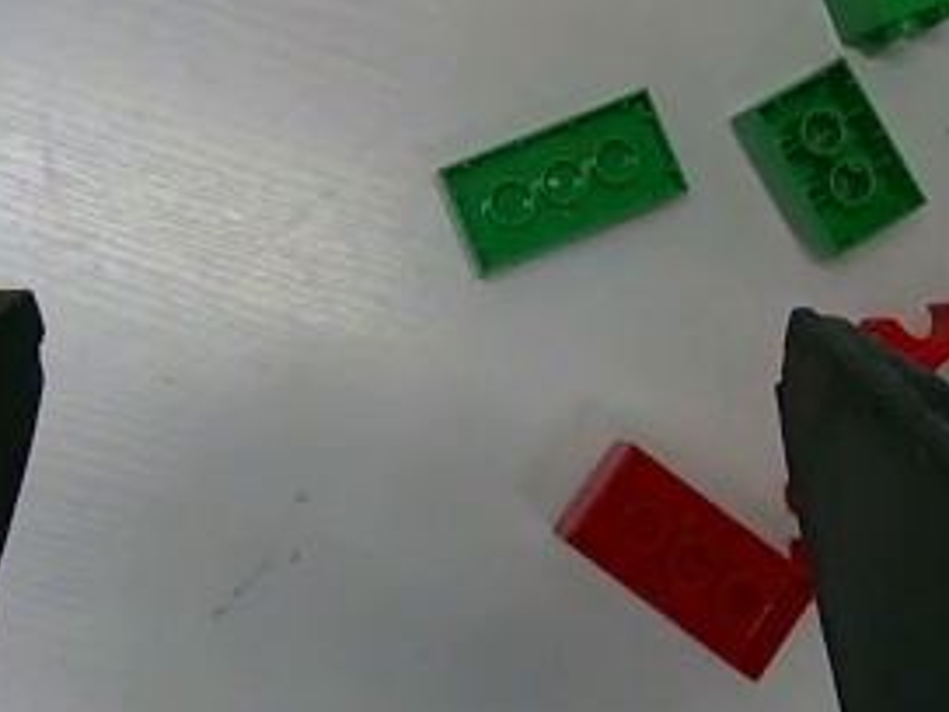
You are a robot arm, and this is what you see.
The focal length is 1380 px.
Measured along its longest side, the flat green plate at (563, 179) is about 6.4 cm.
The range from the camera to the flat green plate at (563, 179) is 38.2 cm.
The true width of the flat green plate at (563, 179) is 3.1 cm.
